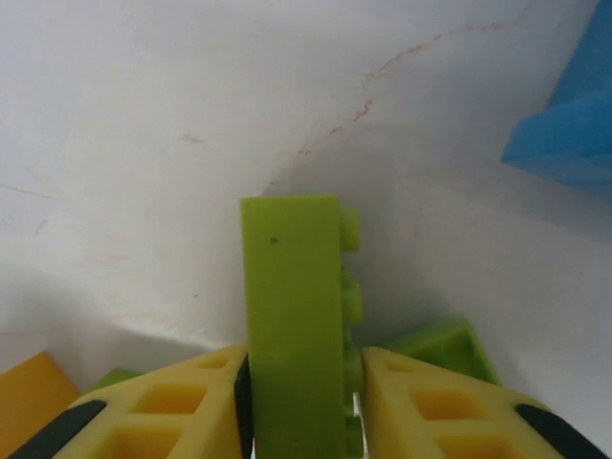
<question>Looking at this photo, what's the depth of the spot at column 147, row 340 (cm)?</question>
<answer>It's roughly 11.2 centimetres from the lens.</answer>
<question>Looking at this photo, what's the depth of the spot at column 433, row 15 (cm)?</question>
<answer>It's roughly 9.6 centimetres from the lens.</answer>
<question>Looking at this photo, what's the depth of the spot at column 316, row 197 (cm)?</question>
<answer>It's roughly 7.4 centimetres from the lens.</answer>
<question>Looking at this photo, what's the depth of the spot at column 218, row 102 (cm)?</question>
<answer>It's roughly 10.3 centimetres from the lens.</answer>
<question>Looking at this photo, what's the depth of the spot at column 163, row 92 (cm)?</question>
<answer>It's roughly 10.4 centimetres from the lens.</answer>
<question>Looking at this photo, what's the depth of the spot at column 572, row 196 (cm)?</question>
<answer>It's roughly 9.7 centimetres from the lens.</answer>
